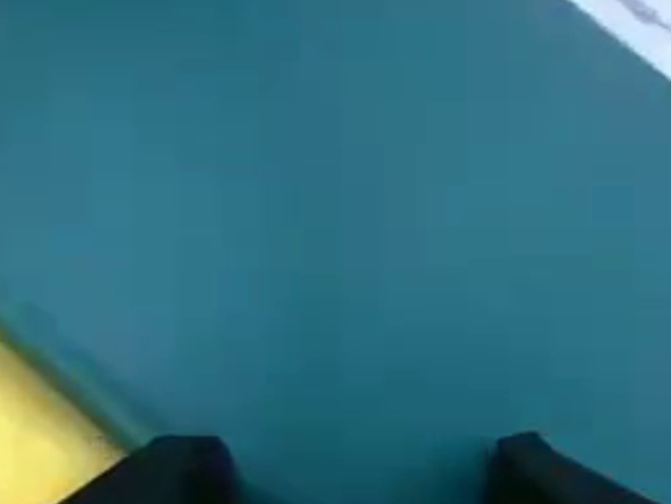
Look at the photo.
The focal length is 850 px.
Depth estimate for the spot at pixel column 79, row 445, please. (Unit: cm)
11.4 cm.
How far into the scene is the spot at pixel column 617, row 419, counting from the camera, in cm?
11.0 cm.
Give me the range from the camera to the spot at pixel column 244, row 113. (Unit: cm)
11.8 cm.
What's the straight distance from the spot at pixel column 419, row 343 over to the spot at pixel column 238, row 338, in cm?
2.4 cm.
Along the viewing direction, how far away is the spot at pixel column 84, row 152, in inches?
4.5 in.
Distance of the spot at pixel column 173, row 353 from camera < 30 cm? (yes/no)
Yes.
